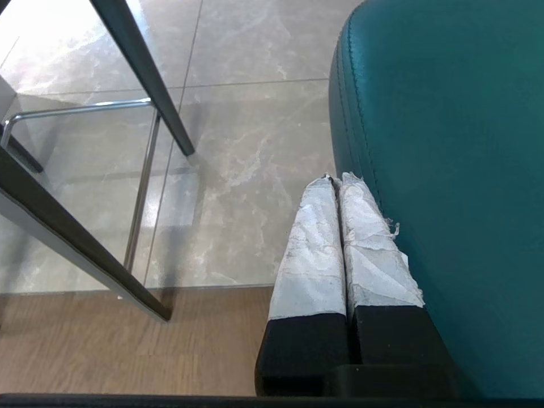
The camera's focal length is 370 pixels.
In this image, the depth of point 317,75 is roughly 107.2 cm.
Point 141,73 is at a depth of 72.1 cm.
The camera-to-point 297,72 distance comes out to 108.8 cm.
